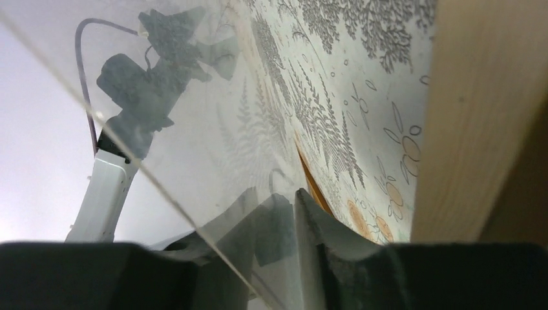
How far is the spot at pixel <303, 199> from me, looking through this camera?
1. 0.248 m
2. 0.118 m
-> 2.
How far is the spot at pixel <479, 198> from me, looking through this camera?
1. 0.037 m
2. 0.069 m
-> 2.
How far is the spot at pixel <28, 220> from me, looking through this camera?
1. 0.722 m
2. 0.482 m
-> 1.
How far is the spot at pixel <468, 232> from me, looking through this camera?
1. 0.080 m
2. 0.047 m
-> 1.
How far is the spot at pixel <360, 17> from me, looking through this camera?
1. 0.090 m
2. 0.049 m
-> 1.
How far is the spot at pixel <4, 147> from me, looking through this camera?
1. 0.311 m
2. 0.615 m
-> 2.
